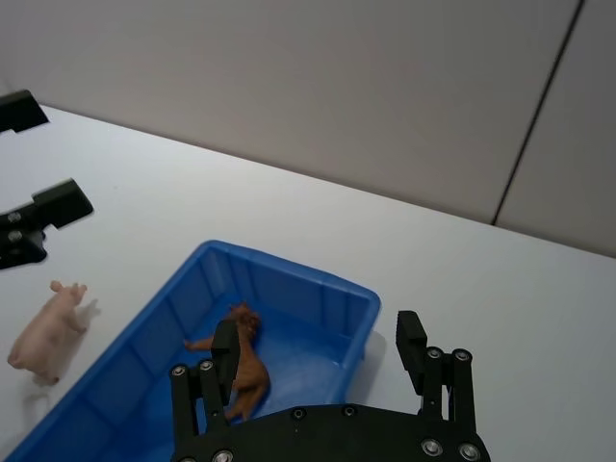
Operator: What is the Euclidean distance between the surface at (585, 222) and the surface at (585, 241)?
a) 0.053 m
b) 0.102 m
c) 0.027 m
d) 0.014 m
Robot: c) 0.027 m
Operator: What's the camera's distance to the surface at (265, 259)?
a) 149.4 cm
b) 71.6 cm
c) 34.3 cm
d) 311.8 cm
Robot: c) 34.3 cm
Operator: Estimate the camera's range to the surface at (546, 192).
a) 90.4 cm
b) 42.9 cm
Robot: b) 42.9 cm
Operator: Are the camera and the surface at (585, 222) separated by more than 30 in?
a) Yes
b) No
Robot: b) No
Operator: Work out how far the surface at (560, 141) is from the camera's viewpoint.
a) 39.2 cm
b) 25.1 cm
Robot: a) 39.2 cm
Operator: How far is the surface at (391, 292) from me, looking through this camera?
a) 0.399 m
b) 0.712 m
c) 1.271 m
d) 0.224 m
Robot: a) 0.399 m
